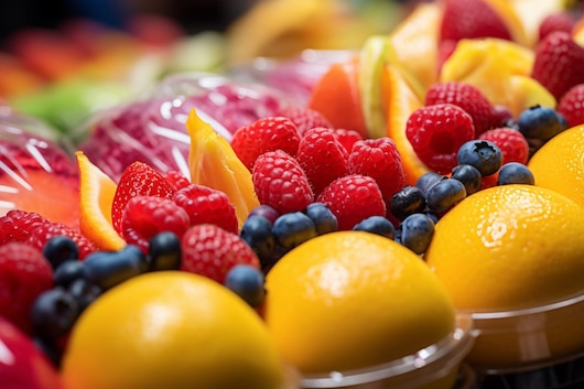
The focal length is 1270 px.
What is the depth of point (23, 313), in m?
0.44
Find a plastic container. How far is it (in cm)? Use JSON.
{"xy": [548, 327], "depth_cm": 46.7}
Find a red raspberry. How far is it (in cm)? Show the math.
Pixel: (214, 251)
Endpoints: (181, 245), (258, 258)
Size in pixels = √((258 - 181)² + (258 - 245)²) = 78 px
Actual size ≈ 2.8 cm
Depth = focal length × actual size / size in pixels = 1270 × 2.8 / 78 = 45.6 cm
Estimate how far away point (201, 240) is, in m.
0.46
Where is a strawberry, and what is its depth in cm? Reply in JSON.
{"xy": [565, 65], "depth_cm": 62.3}
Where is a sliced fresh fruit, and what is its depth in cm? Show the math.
Pixel: (400, 119)
Endpoints: (393, 66), (412, 184)
Size in pixels = √((412 - 393)² + (184 - 66)²) = 120 px
Actual size ≈ 5.5 cm
Depth = focal length × actual size / size in pixels = 1270 × 5.5 / 120 = 58.2 cm
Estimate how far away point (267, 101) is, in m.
0.67
